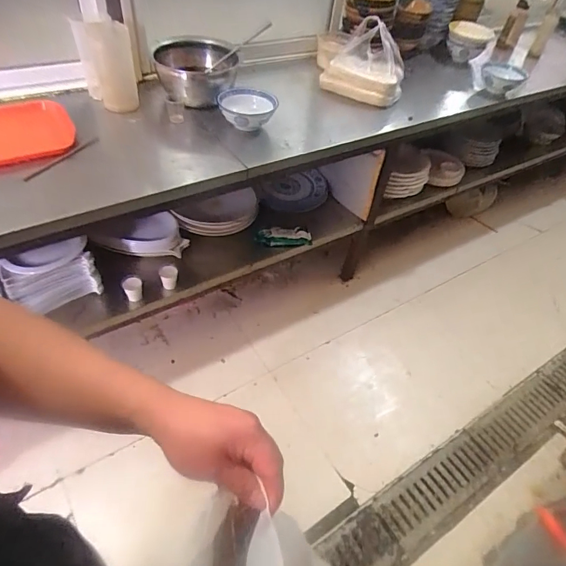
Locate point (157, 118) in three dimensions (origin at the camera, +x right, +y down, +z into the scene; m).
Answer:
(-0.384, -0.506, 1.276)

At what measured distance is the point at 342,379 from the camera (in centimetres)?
172.7

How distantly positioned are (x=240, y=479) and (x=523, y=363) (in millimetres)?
1878

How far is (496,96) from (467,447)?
4.491 feet

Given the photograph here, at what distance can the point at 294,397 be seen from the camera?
5.408 ft

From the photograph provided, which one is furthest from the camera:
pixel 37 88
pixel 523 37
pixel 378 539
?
pixel 523 37

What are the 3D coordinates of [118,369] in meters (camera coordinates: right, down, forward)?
(-0.153, 0.081, 0.387)

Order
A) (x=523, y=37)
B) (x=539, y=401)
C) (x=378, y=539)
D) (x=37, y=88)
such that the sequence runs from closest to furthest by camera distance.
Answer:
(x=37, y=88), (x=378, y=539), (x=539, y=401), (x=523, y=37)

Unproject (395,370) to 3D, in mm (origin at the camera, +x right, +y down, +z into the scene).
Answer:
(484, 375, 1788)

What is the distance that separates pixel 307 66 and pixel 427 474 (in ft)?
5.15

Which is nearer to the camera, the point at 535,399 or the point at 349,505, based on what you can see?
the point at 349,505

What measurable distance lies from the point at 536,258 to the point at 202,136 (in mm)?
1919

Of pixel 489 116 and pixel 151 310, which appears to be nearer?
pixel 151 310

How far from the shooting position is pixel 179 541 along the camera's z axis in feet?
4.30

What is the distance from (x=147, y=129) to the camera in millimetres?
1240

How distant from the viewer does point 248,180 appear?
1219 millimetres

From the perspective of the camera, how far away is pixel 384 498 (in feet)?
4.78

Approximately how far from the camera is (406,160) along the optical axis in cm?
171.7

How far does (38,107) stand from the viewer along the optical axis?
1.12 meters

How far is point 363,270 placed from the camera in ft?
6.79

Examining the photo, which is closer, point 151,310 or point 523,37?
point 151,310

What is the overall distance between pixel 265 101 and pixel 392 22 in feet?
2.08

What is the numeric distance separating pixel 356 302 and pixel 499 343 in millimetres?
685
